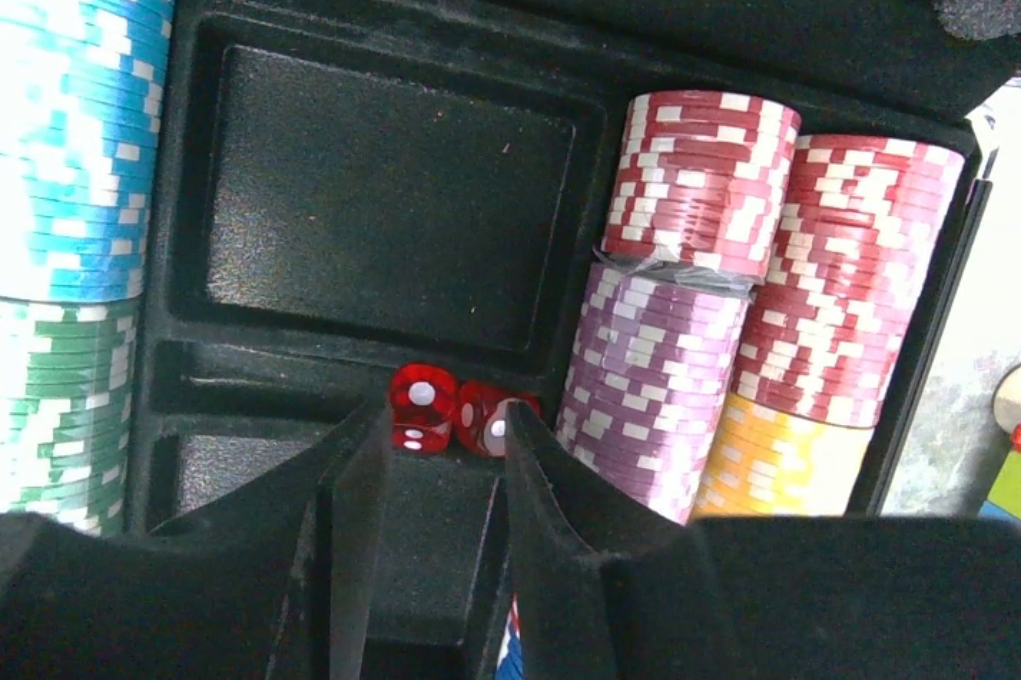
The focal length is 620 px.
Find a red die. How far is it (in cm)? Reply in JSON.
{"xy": [420, 385], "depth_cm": 16.0}
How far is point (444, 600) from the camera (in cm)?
19.3
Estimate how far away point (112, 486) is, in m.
0.147
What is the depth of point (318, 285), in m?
0.167
